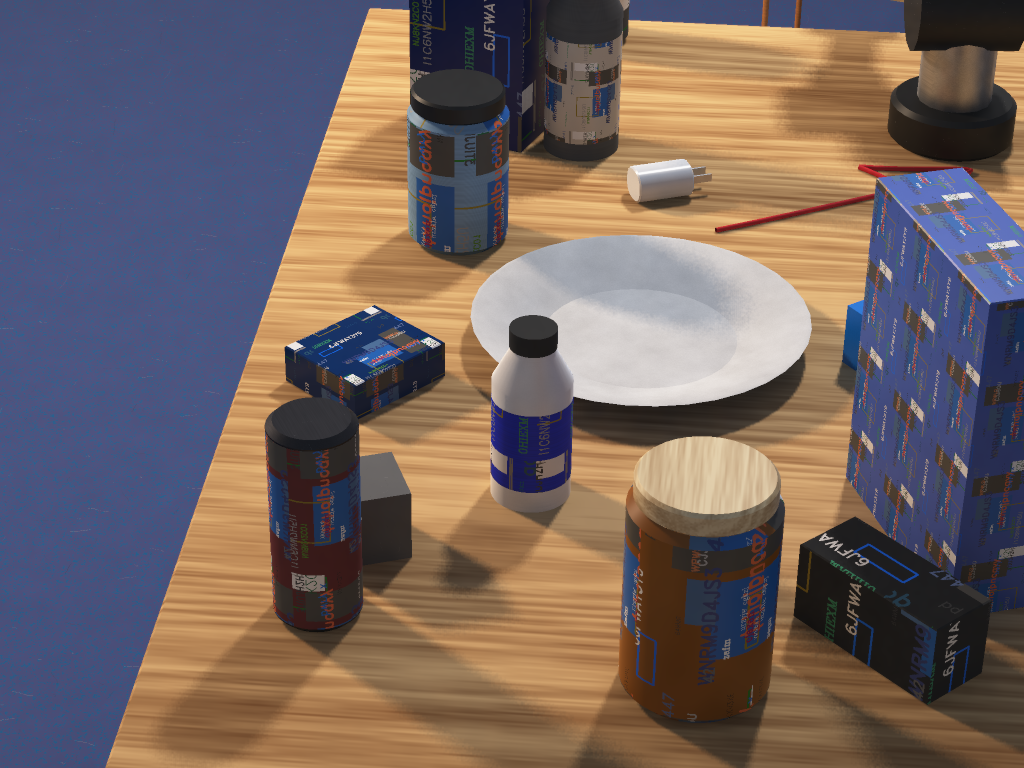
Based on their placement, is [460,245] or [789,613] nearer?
[789,613]

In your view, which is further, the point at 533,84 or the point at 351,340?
the point at 533,84

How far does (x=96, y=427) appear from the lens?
300.5 cm

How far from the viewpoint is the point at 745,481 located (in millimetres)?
1307

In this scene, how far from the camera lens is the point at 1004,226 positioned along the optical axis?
1.401 m

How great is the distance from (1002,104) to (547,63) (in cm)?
37.3

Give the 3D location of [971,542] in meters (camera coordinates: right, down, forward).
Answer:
(0.267, 0.092, 1.411)

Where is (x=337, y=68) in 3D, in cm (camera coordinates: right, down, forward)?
(-28.2, -50.9, 392.2)

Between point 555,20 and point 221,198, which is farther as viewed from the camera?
point 221,198

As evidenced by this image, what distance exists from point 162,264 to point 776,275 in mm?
1749

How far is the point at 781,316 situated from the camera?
67.34 inches

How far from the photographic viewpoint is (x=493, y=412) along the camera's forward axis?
1.508 meters

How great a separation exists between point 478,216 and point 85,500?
120.8 centimetres

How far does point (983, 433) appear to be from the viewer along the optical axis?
1.371m

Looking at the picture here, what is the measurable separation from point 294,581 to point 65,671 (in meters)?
1.262

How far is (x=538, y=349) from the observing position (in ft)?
4.848

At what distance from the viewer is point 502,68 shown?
1.929m

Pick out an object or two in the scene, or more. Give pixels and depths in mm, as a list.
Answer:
- box (944,380): 1396 mm
